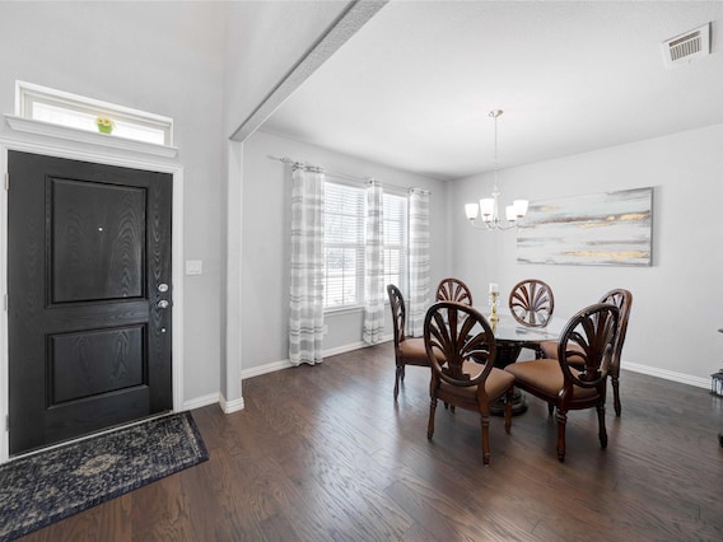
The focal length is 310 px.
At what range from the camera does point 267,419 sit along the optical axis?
2.49 metres

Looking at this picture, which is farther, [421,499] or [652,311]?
[652,311]

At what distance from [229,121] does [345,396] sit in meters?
2.57

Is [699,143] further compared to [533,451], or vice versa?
[699,143]

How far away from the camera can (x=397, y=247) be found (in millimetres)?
4835

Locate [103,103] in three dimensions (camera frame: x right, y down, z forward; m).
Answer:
(-1.84, -1.20, 2.28)

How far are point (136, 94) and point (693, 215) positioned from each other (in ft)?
17.2

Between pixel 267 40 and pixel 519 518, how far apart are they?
116 inches

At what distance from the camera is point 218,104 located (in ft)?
8.87

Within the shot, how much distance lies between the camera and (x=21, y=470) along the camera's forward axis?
1.93 meters

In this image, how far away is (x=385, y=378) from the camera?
328 centimetres

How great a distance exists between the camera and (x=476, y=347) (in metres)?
2.18

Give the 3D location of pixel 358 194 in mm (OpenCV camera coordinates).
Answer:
(-27, -1072, 4266)

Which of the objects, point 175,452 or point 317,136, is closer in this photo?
point 175,452

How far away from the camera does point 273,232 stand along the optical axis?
11.6 feet

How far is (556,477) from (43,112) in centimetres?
409

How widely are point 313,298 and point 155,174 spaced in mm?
1919

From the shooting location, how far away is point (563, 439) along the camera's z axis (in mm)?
1888

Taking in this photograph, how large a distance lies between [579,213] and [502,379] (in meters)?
2.89

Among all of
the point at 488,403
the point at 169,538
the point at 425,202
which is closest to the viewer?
the point at 169,538

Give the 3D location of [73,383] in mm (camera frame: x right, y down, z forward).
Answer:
(-1983, 777, 2205)

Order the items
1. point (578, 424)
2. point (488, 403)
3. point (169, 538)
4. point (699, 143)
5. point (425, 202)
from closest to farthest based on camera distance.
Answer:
1. point (169, 538)
2. point (488, 403)
3. point (578, 424)
4. point (699, 143)
5. point (425, 202)

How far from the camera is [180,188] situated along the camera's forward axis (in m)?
2.53
